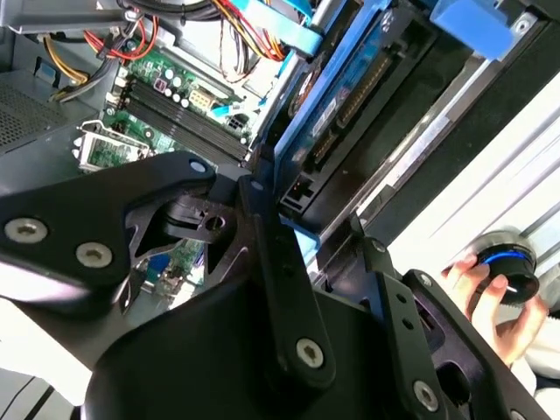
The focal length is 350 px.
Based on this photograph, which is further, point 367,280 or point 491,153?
point 491,153

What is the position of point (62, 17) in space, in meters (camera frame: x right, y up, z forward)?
(-0.143, 0.126, 0.227)

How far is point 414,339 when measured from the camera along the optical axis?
0.080m

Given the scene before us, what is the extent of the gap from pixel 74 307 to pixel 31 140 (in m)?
0.295

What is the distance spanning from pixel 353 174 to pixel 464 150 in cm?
7.7

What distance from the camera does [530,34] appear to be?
14.8cm

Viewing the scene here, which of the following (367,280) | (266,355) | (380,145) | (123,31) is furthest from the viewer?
(123,31)

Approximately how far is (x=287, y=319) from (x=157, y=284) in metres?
0.398

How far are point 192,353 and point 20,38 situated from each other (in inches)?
16.54

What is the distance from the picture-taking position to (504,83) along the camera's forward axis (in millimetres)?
155

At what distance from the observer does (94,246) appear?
6.6cm

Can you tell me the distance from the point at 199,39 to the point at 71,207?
11.73 inches

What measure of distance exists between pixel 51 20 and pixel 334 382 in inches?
10.47

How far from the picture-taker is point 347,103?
122mm

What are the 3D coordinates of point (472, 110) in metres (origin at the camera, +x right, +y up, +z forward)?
(0.092, 0.046, 0.163)

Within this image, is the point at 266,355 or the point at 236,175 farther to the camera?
the point at 236,175

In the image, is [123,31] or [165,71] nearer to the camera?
[123,31]

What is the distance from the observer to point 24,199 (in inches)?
2.64

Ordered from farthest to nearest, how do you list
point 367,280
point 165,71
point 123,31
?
1. point 165,71
2. point 123,31
3. point 367,280

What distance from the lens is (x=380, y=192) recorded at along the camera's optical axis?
19.7 centimetres

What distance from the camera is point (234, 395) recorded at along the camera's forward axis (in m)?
0.057

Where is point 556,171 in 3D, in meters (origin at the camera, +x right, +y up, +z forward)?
(0.275, 0.036, 0.340)

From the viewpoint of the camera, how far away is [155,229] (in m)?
0.101
